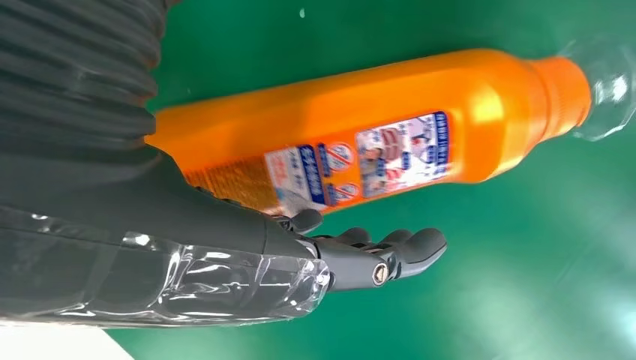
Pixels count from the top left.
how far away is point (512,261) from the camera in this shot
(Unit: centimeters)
24.7 cm
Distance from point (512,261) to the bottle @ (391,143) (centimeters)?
17.2 cm
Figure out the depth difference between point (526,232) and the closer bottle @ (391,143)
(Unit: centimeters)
8.5 cm
